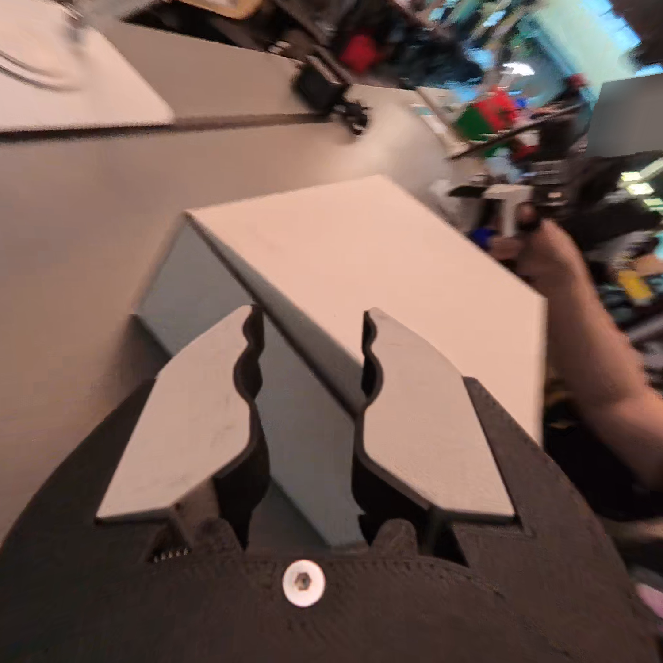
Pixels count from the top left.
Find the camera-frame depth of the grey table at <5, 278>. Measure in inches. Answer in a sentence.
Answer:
The depth at the grey table at <5, 278> is 8.4 inches.
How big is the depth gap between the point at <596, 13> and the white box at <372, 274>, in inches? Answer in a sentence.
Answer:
The depth of the point at <596, 13> minus the depth of the white box at <372, 274> comes out to 180.2 inches.
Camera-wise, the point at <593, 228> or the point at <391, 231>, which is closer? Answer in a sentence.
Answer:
Of the point at <593, 228> and the point at <391, 231>, the one in front from the camera's view is the point at <391, 231>.
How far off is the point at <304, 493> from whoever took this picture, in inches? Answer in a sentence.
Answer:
From the lens, the point at <304, 493> is about 9.6 inches away.
